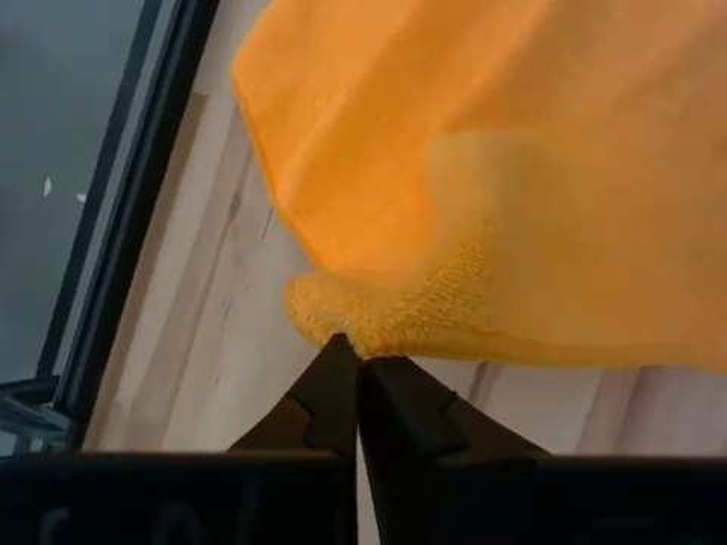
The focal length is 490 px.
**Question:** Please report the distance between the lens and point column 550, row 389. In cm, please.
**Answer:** Around 24.4 cm

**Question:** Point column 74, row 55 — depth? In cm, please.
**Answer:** Around 152.4 cm

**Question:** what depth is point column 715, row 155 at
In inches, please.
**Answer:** Around 8.6 in

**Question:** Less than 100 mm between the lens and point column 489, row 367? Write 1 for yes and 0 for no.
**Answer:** 0

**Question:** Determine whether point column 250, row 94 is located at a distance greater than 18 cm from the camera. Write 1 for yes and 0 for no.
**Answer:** 1

